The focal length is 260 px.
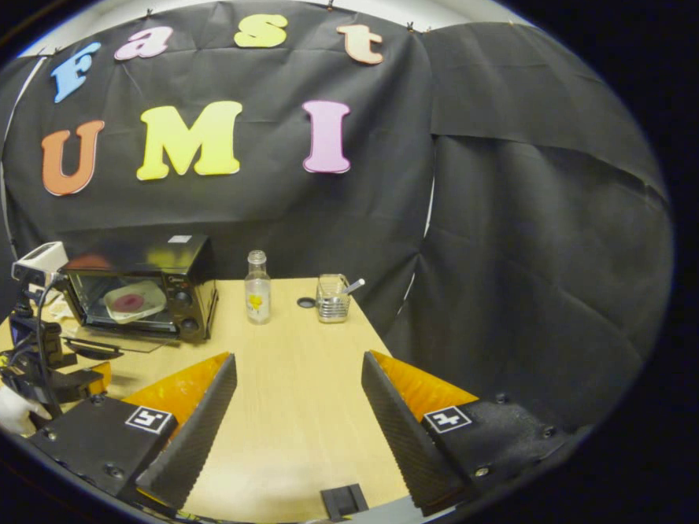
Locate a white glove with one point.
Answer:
[6,407]

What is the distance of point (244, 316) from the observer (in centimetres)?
57.6

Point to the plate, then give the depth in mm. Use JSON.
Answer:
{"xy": [134, 301], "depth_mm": 406}

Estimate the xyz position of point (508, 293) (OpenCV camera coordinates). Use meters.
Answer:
(0.498, 0.107, 0.658)

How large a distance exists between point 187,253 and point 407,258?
81.7cm

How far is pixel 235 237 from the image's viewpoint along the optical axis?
74.6 cm

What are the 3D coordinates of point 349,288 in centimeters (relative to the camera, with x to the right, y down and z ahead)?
(0.2, 6.8, 57.8)

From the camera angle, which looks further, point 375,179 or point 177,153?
point 375,179

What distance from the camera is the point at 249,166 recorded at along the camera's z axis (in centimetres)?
68.1

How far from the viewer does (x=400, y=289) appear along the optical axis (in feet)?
3.56

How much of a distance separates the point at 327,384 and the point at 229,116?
863mm

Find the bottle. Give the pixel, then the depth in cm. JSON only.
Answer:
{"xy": [257, 289], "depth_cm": 52.7}

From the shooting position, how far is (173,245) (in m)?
0.47

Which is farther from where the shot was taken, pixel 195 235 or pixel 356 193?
pixel 356 193

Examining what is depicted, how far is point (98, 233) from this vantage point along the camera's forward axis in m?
0.49

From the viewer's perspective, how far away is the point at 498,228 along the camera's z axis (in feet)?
2.23

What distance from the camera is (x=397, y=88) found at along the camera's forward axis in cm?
74.0

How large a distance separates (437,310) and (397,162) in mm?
643

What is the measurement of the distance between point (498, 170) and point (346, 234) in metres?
0.59

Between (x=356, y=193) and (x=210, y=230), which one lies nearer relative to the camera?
(x=210, y=230)
